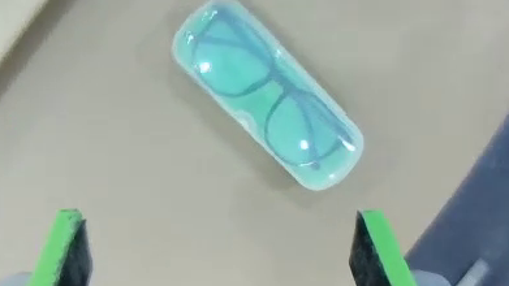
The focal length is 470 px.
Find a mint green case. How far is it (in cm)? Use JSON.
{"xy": [270, 98], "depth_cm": 32.9}
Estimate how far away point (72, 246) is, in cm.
12.3
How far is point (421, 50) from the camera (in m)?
0.374
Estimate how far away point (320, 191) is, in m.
0.370
